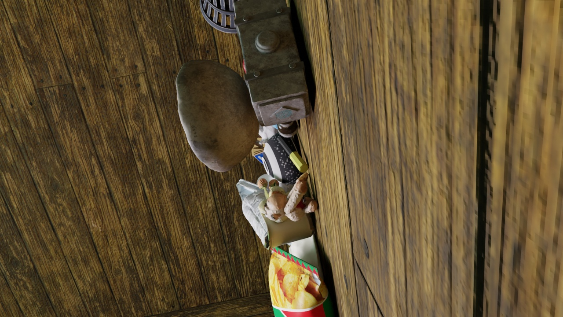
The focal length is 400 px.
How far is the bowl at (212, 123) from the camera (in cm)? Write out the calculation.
Edge pixels: (195, 60), (230, 169)
Real size ≈ 17.6 cm
Size in pixels = √((230 - 195)² + (169 - 60)²) = 114 px
Distance = focal length · real size / size in pixels = 400 · 17.6 / 114 = 61.8 cm
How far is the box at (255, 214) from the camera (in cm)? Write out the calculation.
Edge pixels: (248, 181), (264, 247)
Real size ≈ 17.7 cm
Size in pixels = √((264 - 248)² + (247 - 181)²) = 68 px
Distance = focal length · real size / size in pixels = 400 · 17.7 / 68 = 104.1 cm
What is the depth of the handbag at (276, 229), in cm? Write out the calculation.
Edge pixels: (242, 179), (279, 246)
Real size ≈ 16.4 cm
Size in pixels = √((279 - 242)² + (246 - 179)²) = 77 px
Distance = focal length · real size / size in pixels = 400 · 16.4 / 77 = 85.2 cm
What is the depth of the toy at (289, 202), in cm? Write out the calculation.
Edge pixels: (263, 211), (317, 203)
Real size ≈ 10.1 cm
Size in pixels = √((317 - 263)² + (211 - 203)²) = 55 px
Distance = focal length · real size / size in pixels = 400 · 10.1 / 55 = 73.5 cm
